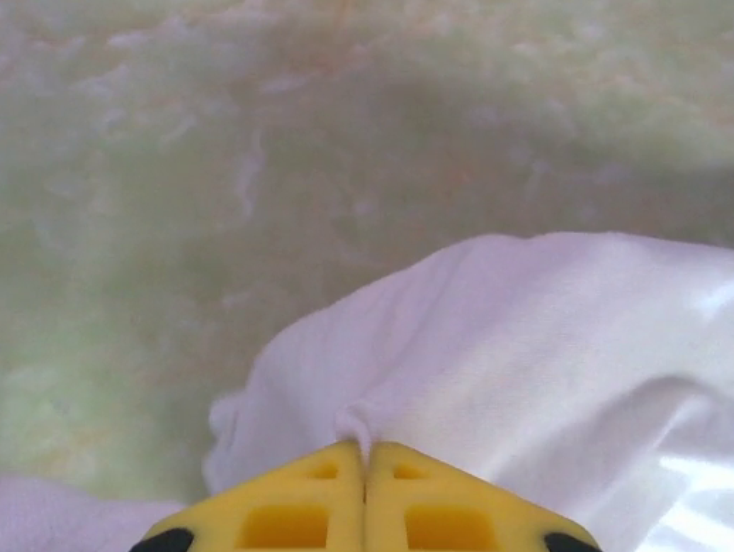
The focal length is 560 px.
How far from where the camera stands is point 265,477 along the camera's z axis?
77mm

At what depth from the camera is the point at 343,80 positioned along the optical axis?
0.873 ft

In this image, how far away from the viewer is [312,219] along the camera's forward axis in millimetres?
260

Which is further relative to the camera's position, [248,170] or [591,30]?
[591,30]

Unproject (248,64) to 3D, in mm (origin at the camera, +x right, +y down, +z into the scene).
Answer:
(-55, -98, 255)

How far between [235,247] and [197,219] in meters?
0.021

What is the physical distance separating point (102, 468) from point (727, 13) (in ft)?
1.347

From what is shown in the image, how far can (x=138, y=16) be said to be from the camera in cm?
24.4

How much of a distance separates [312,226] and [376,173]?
41mm

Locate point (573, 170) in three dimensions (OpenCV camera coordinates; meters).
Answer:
(0.109, -0.056, 0.294)

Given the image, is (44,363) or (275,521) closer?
(275,521)

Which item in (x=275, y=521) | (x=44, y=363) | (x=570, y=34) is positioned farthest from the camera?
(x=570, y=34)

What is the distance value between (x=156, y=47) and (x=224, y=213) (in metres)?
0.081

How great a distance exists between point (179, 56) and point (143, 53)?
1.5 cm

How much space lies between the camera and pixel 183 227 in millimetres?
245

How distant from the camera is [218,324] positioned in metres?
0.247

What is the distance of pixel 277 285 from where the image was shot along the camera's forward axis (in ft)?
0.835

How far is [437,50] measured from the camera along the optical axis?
0.914ft

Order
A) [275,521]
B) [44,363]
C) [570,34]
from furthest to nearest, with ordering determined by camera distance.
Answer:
[570,34]
[44,363]
[275,521]

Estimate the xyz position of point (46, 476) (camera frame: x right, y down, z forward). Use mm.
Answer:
(-133, 83, 228)

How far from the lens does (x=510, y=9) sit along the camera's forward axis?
290mm

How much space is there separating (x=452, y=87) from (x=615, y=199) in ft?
0.353

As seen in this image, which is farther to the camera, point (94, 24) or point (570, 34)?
point (570, 34)
